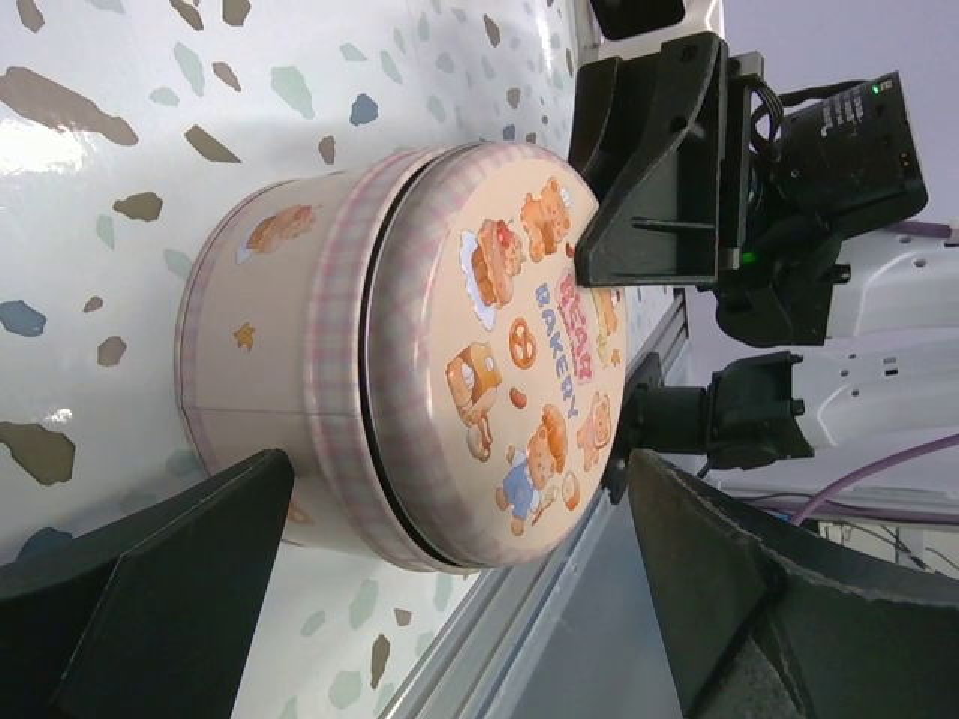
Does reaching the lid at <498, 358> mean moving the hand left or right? right
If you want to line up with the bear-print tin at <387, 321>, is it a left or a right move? left
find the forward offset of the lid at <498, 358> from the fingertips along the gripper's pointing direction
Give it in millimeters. 28 millimeters
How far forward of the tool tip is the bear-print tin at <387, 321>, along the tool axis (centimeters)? 1.7 centimeters
